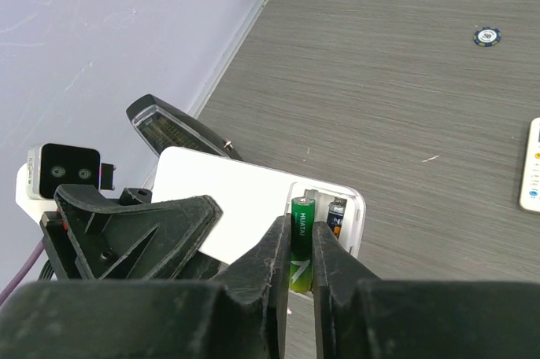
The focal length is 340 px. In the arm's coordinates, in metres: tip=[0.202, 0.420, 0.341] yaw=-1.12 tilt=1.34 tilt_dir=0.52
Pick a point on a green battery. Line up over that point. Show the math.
Green battery: at (302, 210)
Going straight down, the gripper lands at: (301, 227)
Offset right in the picture: about 0.004 m
Offset up in the picture: about 0.004 m
Picture right, in the arm's axes = (cos(yaw), sin(yaw)) = (cos(-1.12), sin(-1.12)) = (0.436, -0.900)
Picture up, in the arm's axes = (-sin(yaw), cos(yaw)) = (0.900, 0.436)
Move = offset right * picture right + offset up * picture up = 0.004 * (0.436, -0.900) + 0.004 * (0.900, 0.436) = (0.005, -0.002) m
Goal = tip + move = (0.202, 0.420) + (0.005, -0.002) = (0.207, 0.418) m
Distance to move = sqrt(0.005^2 + (-0.002)^2) = 0.005 m
Lined up before moving (within 0.02 m)? 0.005 < 0.02, so yes
